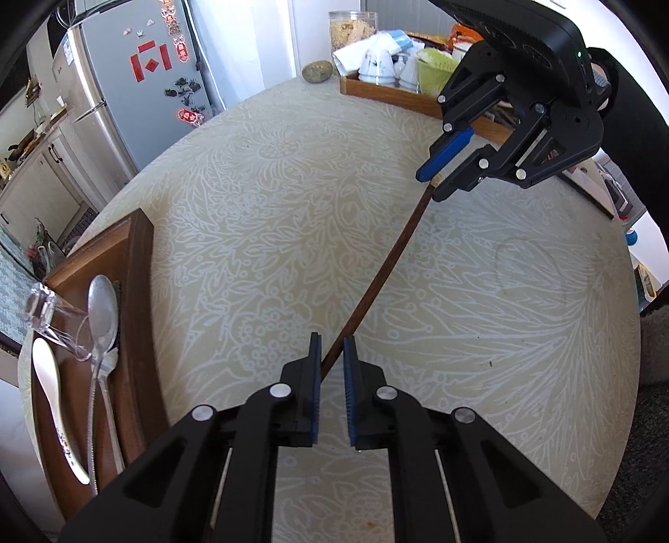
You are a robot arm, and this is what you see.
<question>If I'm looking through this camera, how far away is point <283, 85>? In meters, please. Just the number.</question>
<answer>0.390</answer>
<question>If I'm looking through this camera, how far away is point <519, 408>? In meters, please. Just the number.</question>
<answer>0.113</answer>
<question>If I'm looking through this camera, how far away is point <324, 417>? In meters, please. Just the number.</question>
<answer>0.123</answer>
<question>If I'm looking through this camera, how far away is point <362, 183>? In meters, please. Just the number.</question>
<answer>0.215</answer>
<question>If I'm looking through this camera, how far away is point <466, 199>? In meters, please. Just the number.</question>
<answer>0.203</answer>
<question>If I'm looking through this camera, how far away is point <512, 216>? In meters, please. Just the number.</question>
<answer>0.193</answer>
